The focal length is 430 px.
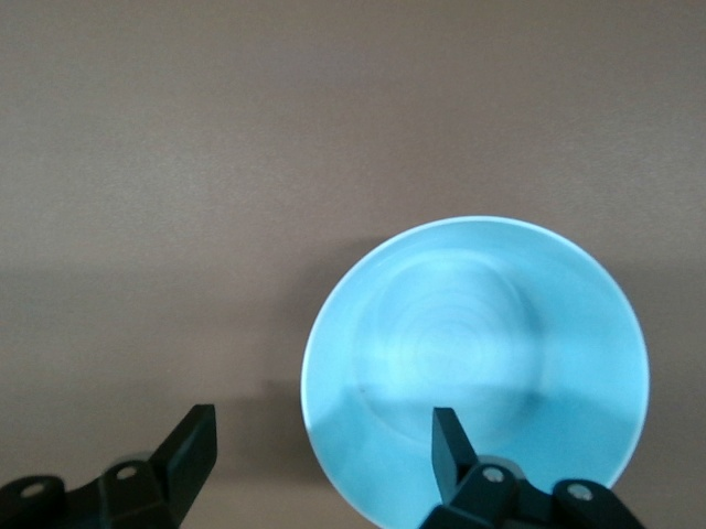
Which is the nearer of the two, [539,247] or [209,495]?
[539,247]

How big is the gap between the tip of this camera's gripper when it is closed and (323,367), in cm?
2.1

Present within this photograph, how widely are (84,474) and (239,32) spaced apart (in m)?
0.218

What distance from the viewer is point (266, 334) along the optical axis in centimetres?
19.5

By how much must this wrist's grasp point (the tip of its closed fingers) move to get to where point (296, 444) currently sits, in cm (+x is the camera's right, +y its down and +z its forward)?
(-1.7, 2.4, 3.4)

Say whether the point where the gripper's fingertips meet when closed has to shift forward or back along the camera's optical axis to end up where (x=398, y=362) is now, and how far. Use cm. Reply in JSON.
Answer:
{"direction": "forward", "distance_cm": 2.7}

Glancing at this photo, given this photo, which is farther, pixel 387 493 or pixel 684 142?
pixel 684 142

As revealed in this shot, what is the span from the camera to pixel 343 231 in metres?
0.191

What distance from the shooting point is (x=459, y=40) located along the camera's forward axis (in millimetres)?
186

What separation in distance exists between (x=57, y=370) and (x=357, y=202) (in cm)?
16.1

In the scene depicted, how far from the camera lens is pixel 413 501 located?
0.543ft

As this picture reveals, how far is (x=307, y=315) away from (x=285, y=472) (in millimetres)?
75

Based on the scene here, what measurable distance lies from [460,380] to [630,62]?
15.8cm

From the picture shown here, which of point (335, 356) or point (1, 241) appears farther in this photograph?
point (1, 241)

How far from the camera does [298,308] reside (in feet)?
0.635

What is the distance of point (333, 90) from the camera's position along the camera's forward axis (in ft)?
0.617

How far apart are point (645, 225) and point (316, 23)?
0.563 feet

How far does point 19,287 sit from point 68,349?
0.122 feet

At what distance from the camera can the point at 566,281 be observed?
0.533ft

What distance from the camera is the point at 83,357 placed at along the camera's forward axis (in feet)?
0.651

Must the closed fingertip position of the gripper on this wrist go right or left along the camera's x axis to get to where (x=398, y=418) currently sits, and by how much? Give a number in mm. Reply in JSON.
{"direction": "right", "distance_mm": 30}

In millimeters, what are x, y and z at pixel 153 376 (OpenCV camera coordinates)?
(-94, 51, 198)

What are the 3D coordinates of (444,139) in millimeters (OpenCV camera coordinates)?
(39, -56, 188)

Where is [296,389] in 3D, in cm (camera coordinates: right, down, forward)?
(-2.7, 5.7, 19.6)

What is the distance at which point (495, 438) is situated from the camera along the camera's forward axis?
189mm
